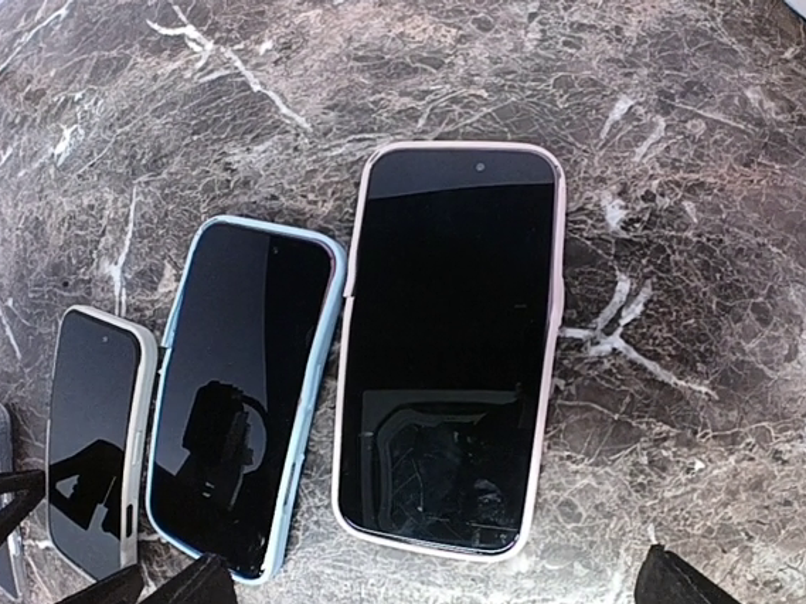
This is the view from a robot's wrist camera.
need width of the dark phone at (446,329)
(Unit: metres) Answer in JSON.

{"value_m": 0.073}

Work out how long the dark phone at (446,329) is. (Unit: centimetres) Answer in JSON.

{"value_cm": 14.7}

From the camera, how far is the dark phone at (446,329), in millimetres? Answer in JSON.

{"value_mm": 168}

